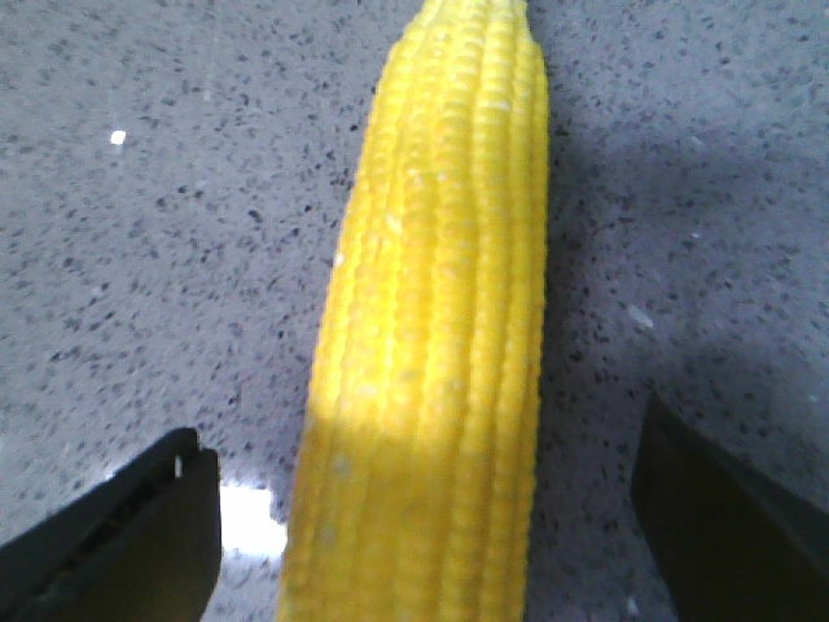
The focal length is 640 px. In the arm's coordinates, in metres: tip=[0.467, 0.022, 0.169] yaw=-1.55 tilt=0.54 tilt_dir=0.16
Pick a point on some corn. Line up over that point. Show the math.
Corn: at (416, 482)
Spot straight below the gripper: (426, 471)
Error right in the image ≈ -0.001 m
Error up in the image ≈ -0.002 m
Image right, in the arm's axes = (cos(yaw), sin(yaw)) = (cos(-1.55), sin(-1.55)) = (0.021, -1.000)
Image up, in the arm's axes = (-sin(yaw), cos(yaw)) = (1.000, 0.021)
Move = error right × image right + error up × image up = -0.001 × (0.021, -1.000) + (-0.002) × (1.000, 0.021) = (-0.002, 0.001) m
Goal = tip + move = (0.467, 0.022) + (-0.002, 0.001) = (0.465, 0.023) m
Length of the move = √((-0.002)² + 0.001²) = 0.002 m
Lined up before moving (within 0.02 m)? 0.002 < 0.02, so yes
